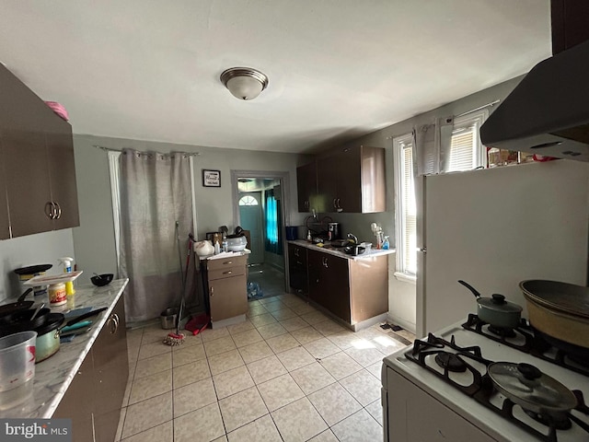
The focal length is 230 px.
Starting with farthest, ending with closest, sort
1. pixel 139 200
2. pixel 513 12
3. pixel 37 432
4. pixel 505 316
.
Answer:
pixel 139 200 > pixel 513 12 > pixel 505 316 > pixel 37 432

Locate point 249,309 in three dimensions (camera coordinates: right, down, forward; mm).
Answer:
(-665, 1324, 3357)

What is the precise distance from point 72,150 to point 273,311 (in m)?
2.76

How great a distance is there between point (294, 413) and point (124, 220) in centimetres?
283

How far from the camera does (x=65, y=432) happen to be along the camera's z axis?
0.82 metres

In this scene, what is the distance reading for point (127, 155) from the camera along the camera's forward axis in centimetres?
278

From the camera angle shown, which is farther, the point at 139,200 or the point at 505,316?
the point at 139,200

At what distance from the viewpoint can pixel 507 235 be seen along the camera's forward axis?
1.14 meters

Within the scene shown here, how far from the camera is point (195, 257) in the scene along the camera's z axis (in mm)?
3129

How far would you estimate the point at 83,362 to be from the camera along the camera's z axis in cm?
104

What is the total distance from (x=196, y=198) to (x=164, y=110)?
1367 mm

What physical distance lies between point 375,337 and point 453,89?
2.51 m

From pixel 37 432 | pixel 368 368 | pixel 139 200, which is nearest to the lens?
pixel 37 432

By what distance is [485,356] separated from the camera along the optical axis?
0.83 m

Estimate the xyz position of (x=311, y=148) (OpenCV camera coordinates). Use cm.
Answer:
(28, -118, 369)

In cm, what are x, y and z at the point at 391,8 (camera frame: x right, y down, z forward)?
(45, -99, 105)

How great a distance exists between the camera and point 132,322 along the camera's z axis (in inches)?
113

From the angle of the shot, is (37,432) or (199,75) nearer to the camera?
(37,432)

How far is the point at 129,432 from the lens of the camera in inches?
59.6

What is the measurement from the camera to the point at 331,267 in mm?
2859

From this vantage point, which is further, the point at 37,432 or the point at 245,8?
the point at 245,8

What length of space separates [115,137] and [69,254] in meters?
1.47

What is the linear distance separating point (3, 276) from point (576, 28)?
9.39ft
